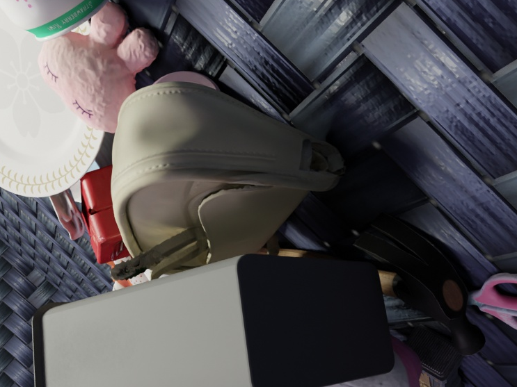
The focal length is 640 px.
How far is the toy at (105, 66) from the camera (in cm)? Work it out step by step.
Edges: (148, 29), (76, 115)
Physical size ≈ 10.0 cm
Size in the image = sqrt((148 - 76)^2 + (115 - 29)^2) = 112 px
Depth = focal length * physical size / size in the image = 640 * 10.0 / 112 = 57.1 cm
